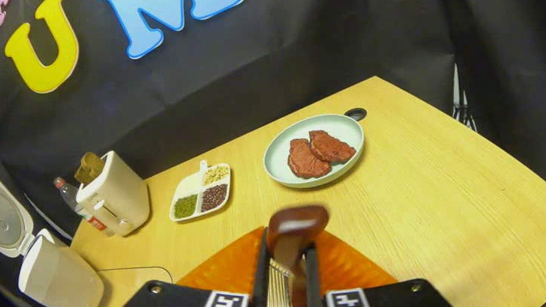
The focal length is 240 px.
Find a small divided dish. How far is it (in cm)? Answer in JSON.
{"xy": [192, 187], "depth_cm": 49.5}
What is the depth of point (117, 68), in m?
0.508
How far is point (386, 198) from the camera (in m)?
0.295
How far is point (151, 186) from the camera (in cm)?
59.6
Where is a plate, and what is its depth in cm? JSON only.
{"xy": [341, 127], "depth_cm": 45.3}
